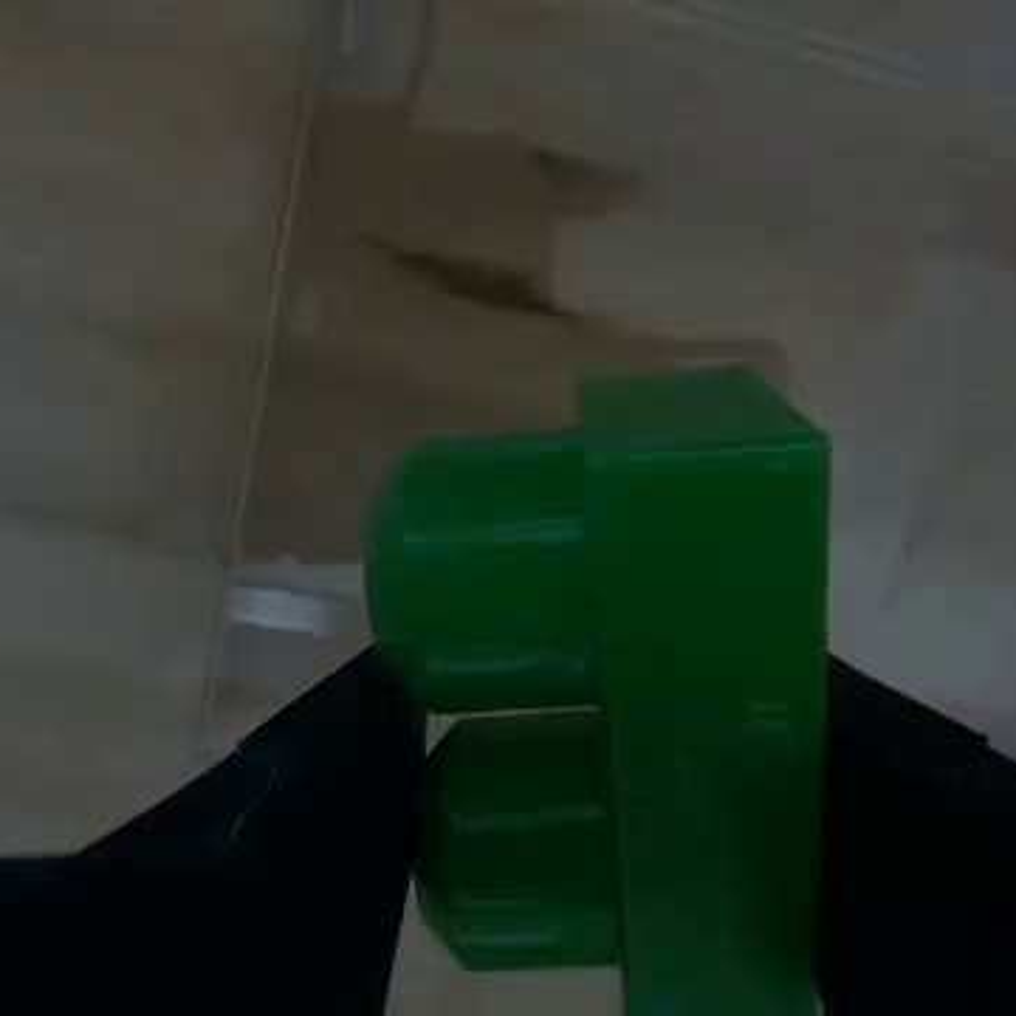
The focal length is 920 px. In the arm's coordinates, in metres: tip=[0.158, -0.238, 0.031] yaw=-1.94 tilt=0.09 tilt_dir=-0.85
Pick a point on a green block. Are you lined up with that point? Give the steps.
Green block: pixel (596, 554)
Where the gripper would land: (590, 668)
Offset right in the picture ≈ -0.004 m
Offset up in the picture ≈ 0.023 m
Picture right, in the arm's axes = (cos(yaw), sin(yaw)) = (cos(-1.94), sin(-1.94)) = (-0.361, -0.933)
Picture up, in the arm's axes = (-sin(yaw), cos(yaw)) = (0.933, -0.361)
Move = offset right * picture right + offset up * picture up = -0.004 * (-0.361, -0.933) + 0.023 * (0.933, -0.361) = (0.023, -0.005) m
Target = tip + move = (0.158, -0.238) + (0.023, -0.005) = (0.181, -0.243) m
Length of the move = sqrt(0.023^2 + (-0.005)^2) = 0.024 m
Lined up (within 0.02 m)? 0.024 >= 0.02, so no
